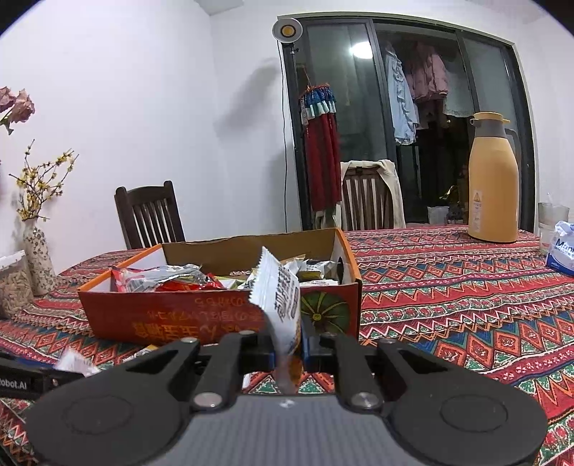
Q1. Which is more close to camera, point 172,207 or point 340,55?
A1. point 172,207

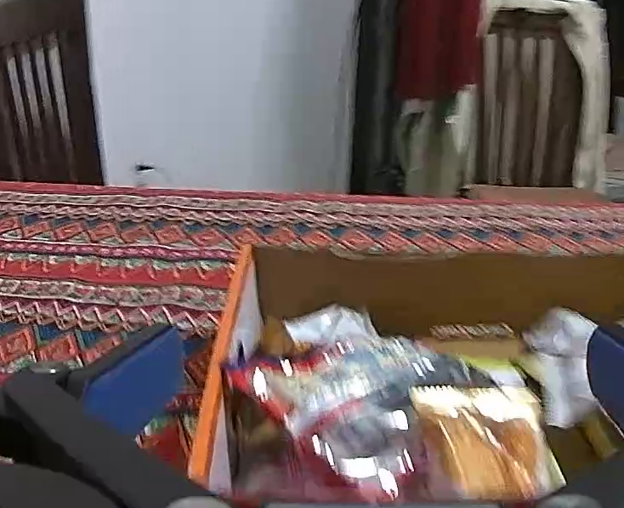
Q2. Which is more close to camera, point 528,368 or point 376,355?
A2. point 376,355

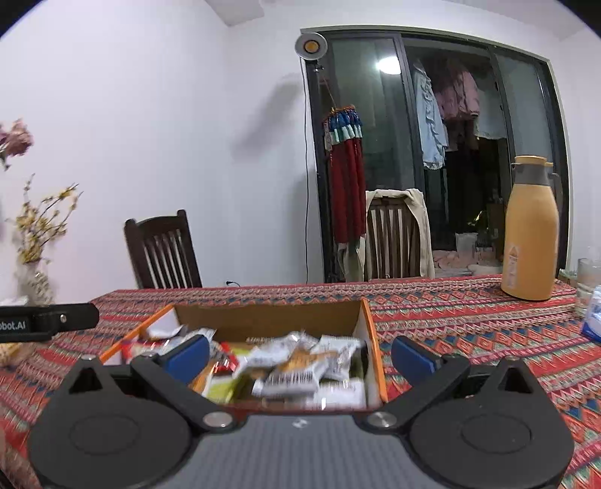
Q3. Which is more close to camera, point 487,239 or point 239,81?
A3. point 239,81

